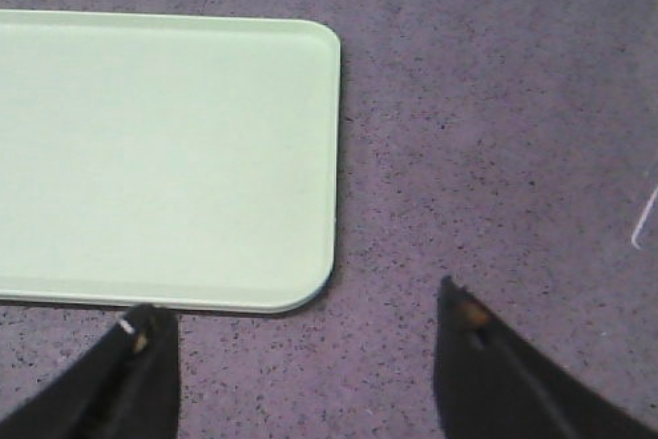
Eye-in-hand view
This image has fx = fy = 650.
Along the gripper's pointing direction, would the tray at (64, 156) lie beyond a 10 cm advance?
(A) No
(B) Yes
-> B
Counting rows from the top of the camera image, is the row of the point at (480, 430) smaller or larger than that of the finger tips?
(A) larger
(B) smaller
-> A
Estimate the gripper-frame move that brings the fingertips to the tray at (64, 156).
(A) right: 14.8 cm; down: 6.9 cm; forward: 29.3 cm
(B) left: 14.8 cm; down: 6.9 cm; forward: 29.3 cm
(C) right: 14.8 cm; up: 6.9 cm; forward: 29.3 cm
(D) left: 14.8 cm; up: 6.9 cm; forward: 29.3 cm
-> B
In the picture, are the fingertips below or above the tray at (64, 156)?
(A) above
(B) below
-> B
